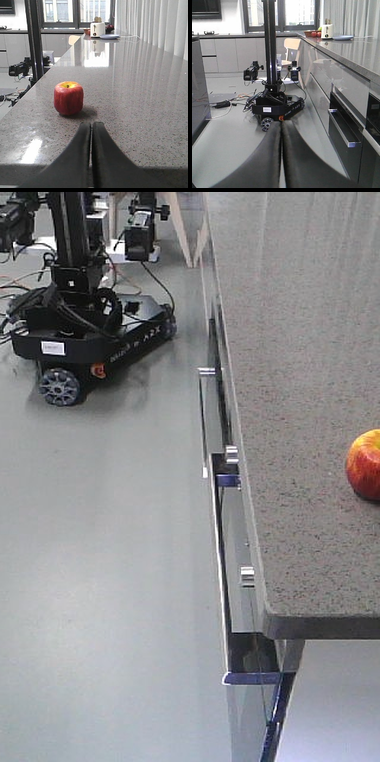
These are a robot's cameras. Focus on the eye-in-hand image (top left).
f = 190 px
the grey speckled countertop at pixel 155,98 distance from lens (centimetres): 51.8
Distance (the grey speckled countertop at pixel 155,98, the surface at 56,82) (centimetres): 33.2
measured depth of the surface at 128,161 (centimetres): 8.0
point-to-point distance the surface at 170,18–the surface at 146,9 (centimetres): 66.5
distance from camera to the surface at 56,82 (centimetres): 66.4
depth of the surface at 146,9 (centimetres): 181.9
